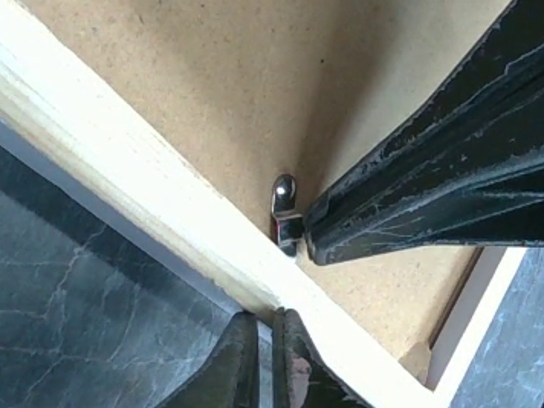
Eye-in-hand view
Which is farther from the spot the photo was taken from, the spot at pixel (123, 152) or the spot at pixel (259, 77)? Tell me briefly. Looks like the spot at pixel (259, 77).
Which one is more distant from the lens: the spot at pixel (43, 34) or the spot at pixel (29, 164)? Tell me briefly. The spot at pixel (29, 164) is the more distant one.
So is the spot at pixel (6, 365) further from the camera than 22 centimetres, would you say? no
